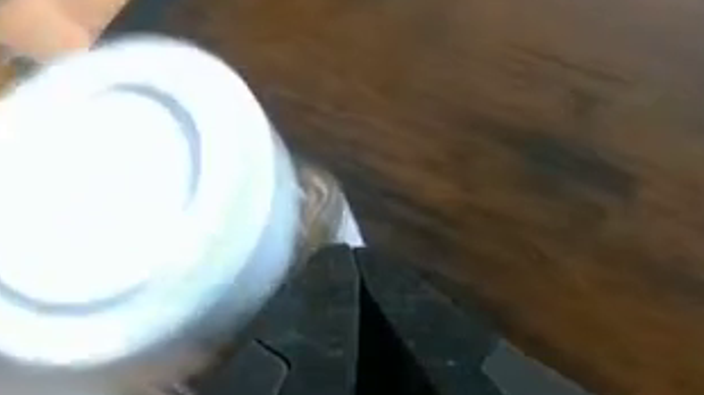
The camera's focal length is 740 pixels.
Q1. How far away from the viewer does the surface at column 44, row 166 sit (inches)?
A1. 3.7 inches.

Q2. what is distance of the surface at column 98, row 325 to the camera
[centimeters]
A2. 8.5 centimeters.

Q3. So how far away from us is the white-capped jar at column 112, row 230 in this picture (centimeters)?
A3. 8.9 centimeters.

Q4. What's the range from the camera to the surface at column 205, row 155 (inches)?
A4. 3.6 inches.

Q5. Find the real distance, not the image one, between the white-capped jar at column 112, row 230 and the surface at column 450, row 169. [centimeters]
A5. 12.6 centimeters.

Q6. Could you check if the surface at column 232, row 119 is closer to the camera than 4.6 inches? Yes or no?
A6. Yes.

